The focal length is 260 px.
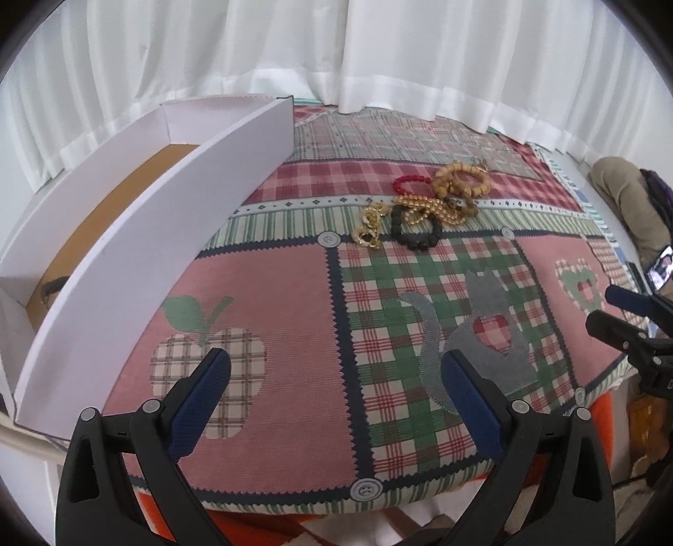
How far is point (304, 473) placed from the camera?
14.3 centimetres

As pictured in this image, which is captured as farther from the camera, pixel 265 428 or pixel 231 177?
pixel 231 177

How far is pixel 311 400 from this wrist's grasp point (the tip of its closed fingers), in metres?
0.073

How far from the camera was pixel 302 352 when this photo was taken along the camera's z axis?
199 mm

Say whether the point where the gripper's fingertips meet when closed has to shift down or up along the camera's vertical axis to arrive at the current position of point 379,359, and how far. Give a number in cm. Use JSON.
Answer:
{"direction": "down", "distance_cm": 3.0}

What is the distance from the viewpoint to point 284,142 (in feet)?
1.094

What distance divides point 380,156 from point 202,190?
27.7 centimetres

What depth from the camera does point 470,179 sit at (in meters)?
0.365

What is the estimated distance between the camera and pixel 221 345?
0.198m

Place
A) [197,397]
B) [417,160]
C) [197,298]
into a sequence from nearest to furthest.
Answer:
1. [197,397]
2. [197,298]
3. [417,160]

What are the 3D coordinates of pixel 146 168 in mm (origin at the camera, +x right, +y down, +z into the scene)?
(-352, -206, 360)

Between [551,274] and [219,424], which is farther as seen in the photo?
[551,274]

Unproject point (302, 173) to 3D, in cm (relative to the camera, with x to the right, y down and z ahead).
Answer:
(-4.4, -14.7, 34.0)

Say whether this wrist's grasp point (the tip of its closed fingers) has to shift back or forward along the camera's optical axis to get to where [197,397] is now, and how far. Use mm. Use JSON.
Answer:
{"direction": "back", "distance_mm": 55}

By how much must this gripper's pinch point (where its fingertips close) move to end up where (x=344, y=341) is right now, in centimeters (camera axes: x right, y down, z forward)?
(0.8, 1.7, 7.6)

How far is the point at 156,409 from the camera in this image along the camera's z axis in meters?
0.061

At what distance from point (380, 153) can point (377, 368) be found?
335mm

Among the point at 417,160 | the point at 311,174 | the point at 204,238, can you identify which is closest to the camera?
the point at 204,238

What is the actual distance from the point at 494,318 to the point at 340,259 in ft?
0.550

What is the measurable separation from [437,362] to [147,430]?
0.203 m

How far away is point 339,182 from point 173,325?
261mm

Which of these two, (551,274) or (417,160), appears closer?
(551,274)

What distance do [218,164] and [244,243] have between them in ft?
0.295

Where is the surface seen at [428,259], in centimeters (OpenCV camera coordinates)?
(9.9, -2.0, 26.2)

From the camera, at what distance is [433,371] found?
7.51 inches

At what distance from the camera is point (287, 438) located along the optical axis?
0.516ft

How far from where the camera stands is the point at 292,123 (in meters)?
0.330
